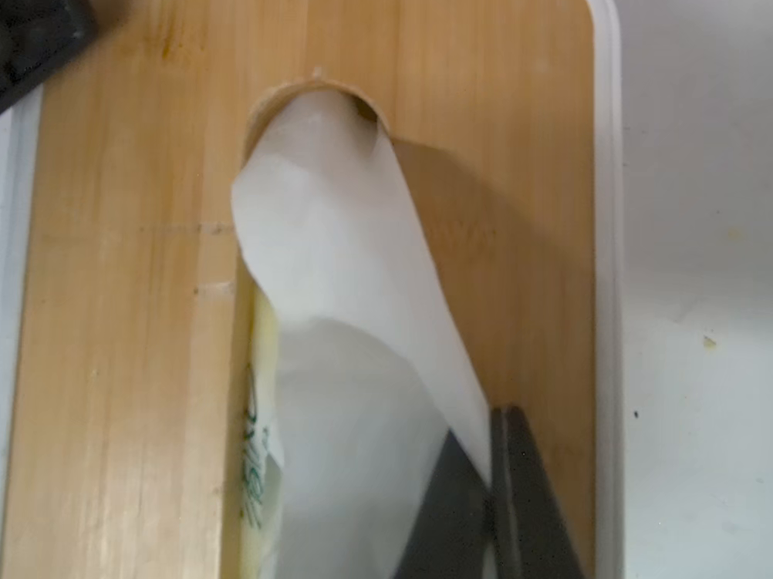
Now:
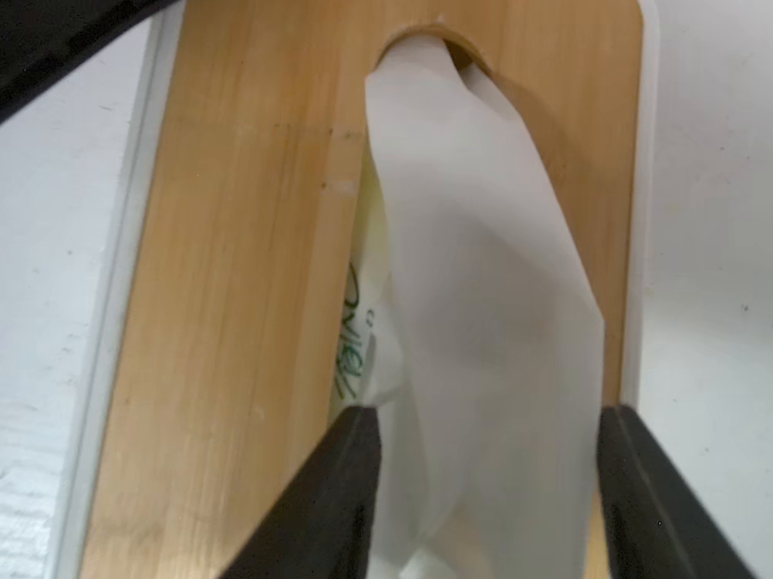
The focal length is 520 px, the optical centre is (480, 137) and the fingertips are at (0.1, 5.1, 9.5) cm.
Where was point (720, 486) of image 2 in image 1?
out of view
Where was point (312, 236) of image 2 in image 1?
[186, 349]
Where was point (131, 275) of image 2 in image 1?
[10, 409]
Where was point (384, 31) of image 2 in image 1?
[250, 101]
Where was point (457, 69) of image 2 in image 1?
[353, 126]
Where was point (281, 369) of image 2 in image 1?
[161, 500]
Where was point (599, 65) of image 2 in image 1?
[533, 89]
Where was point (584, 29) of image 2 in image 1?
[507, 48]
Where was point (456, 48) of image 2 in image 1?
[356, 99]
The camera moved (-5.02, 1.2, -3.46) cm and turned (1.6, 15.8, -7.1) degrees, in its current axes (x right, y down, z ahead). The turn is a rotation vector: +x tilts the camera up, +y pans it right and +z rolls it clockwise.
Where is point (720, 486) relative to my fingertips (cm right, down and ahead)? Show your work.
Match in image 1: out of view, so can't triangulate
Estimated depth ≈ 20.8 cm
Right of the camera ≈ 9.6 cm
Down from the camera ≈ 13.0 cm
From the fingertips = (right, down, depth) − fingertips = (9.6, 13.0, 20.8) − (0.1, 5.1, 9.5) = (9.5, 7.9, 11.3) cm
Is that point where the fingertips would close? no
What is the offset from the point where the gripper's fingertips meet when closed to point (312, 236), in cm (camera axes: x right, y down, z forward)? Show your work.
Match in image 1: (186, 349)
Lens distortion: small
Without the rotation = (186, 349) rotated by (-1.6, -15.8, 7.1) degrees = (-86, 363)
Disparity in x = -86 − 312 = -398 px
Pixels from centre = -86 − 480 = -566 px
Depth = (focal length × move right − pixels from centre × move ahead) ÷ disparity = (520 × (-5.02) − (-566) × (-3.46)) ÷ (-398) = (-2610.4 − 1958.36) ÷ (-398) = -4568.76 ÷ (-398) = 11.5 cm
Right of the camera ≈ -3.7 cm
Down from the camera ≈ 2.0 cm
From the fingertips = (right, down, depth) − fingertips = (-3.7, 2.0, 11.5) − (0.1, 5.1, 9.5) = (-3.8, -3.1, 2.0) cm
Is that point where the fingertips would close? no
